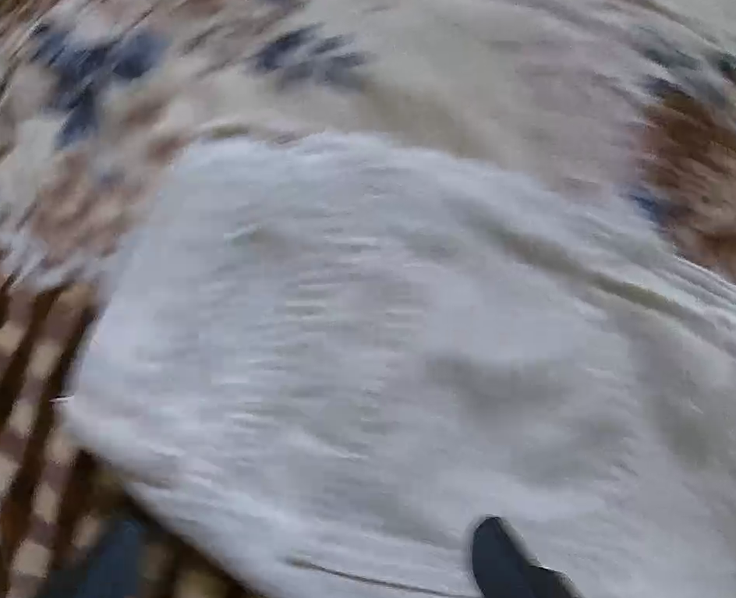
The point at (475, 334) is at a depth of 7.6 inches.
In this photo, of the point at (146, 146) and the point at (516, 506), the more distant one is the point at (146, 146).
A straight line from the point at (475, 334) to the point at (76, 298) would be 7.4 inches long.
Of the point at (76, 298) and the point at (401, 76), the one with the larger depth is the point at (401, 76).
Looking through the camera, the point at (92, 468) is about 7.4 inches away.
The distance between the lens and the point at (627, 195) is 10.3 inches.
